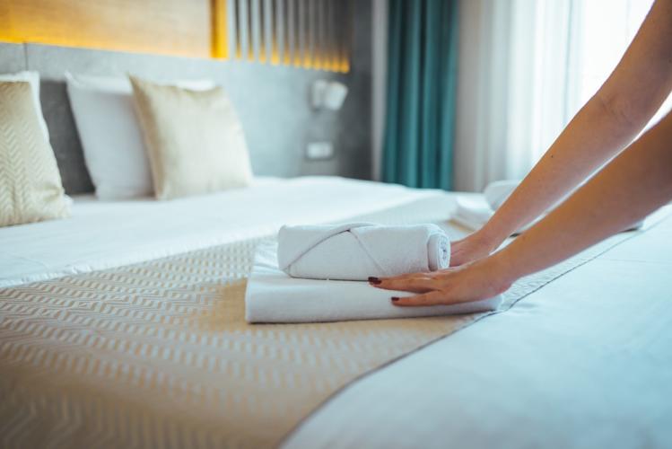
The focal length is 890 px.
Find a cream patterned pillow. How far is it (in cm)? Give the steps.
Location: (191, 139)
Endpoints: (133, 76), (232, 188)
Span in pixels = sqrt((232 - 133)**2 + (188 - 76)**2) = 149 px
Real span ~ 48.0 cm
Depth = focal length * real span / span in pixels = 890 * 48.0 / 149 = 286.7 cm
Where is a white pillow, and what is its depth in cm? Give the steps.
Location: (112, 134)
Endpoints: (101, 78), (126, 197)
Span in pixels = sqrt((126 - 101)**2 + (197 - 78)**2) = 122 px
Real span ~ 38.6 cm
Depth = focal length * real span / span in pixels = 890 * 38.6 / 122 = 281.6 cm
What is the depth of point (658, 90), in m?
1.73
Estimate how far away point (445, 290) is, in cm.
160.2
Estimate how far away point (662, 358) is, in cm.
146.9
